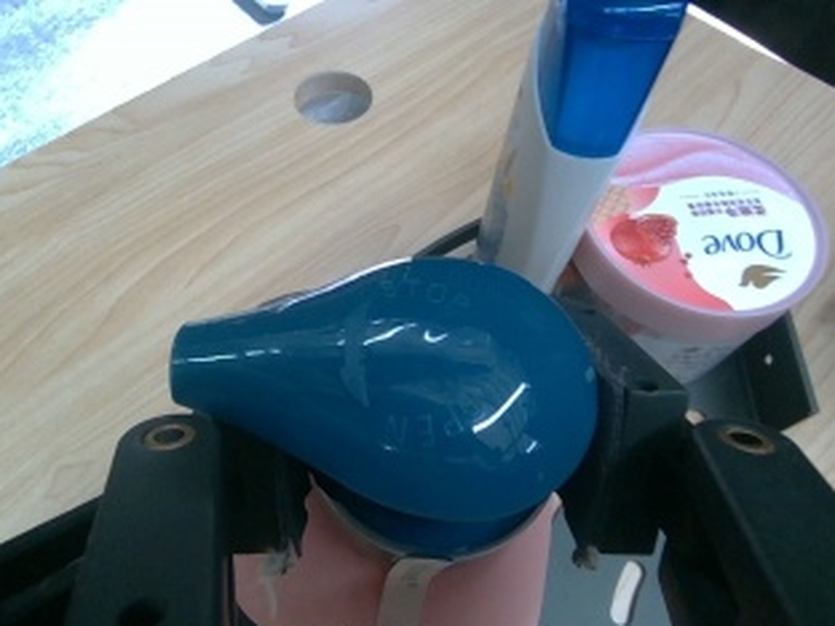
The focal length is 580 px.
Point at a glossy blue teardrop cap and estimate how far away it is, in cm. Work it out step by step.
Position in the image: (410, 375)
Edges: (287, 300), (564, 478)
Span in the image = √((564 − 287)² + (478 − 300)²) = 329 px
Physical span ≈ 4.4 cm
Depth = focal length × physical span ÷ span in the image = 580 × 4.4 ÷ 329 = 7.8 cm
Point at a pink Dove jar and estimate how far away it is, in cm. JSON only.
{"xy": [702, 252], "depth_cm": 22.1}
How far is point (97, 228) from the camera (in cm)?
31.6
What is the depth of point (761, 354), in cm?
25.8
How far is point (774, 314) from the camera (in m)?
0.21
